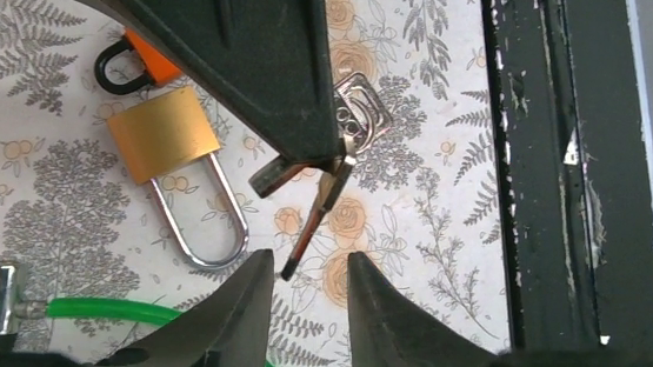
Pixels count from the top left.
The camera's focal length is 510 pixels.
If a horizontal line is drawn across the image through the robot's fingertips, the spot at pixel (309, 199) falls above it.
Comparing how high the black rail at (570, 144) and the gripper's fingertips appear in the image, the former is higher.
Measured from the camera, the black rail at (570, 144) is 38.2 centimeters away.
